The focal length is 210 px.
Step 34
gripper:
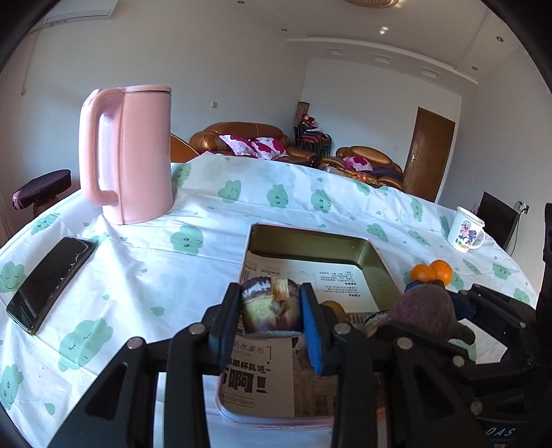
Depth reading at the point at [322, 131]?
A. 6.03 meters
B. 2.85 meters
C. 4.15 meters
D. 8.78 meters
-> C.
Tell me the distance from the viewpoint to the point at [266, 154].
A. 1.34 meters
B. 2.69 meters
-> B.
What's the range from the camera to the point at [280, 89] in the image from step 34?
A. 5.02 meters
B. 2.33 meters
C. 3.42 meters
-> C.
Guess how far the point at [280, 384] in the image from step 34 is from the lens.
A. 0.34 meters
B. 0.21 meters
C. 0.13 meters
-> C.
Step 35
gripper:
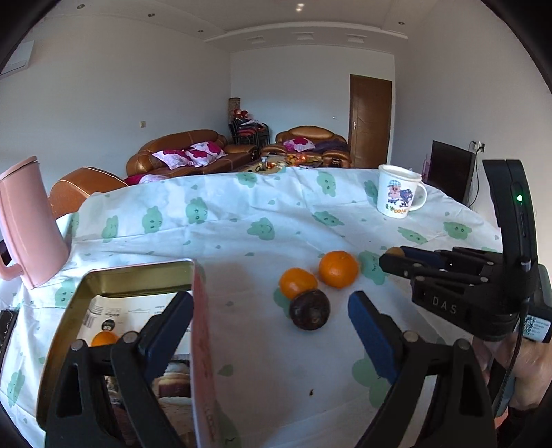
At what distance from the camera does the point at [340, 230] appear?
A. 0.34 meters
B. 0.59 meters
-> A.
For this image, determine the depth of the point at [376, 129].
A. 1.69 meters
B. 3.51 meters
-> B.
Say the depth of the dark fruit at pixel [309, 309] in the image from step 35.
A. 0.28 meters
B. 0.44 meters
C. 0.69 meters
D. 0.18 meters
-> D.
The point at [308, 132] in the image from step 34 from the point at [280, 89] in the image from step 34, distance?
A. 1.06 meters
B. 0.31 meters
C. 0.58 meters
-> A.
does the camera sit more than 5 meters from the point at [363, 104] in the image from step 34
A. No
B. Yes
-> A.
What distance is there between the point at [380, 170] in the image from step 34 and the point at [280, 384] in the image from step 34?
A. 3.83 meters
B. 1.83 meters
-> A.
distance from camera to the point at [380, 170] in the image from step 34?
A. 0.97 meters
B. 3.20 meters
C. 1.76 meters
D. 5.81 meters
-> B.
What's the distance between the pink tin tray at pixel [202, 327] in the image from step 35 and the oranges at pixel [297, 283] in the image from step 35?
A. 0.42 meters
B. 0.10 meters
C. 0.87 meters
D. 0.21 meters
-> B.
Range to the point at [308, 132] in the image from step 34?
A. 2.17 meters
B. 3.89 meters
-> B.
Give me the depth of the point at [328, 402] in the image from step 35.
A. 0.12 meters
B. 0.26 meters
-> A.
